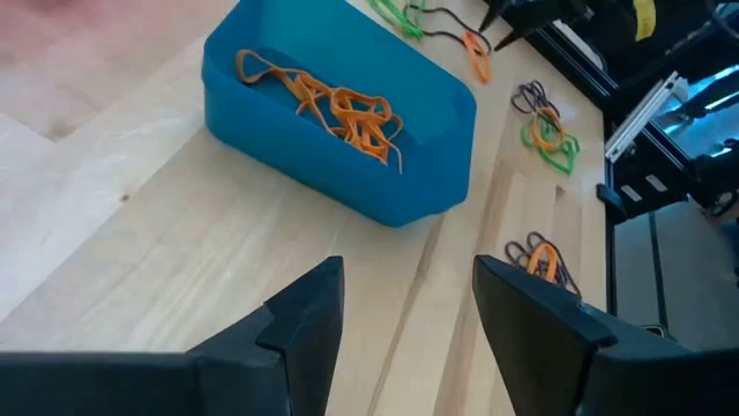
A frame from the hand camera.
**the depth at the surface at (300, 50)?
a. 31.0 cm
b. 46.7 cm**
a. 31.0 cm

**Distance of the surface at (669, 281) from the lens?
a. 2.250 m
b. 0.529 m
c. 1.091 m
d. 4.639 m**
a. 2.250 m

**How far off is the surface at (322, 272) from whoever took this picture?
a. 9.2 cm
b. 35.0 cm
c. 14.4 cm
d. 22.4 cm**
a. 9.2 cm

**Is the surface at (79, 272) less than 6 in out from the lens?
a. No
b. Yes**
a. No

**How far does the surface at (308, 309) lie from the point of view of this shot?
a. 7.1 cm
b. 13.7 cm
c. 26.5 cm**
a. 7.1 cm

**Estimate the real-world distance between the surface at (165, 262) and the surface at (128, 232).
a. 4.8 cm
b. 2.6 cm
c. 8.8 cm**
b. 2.6 cm

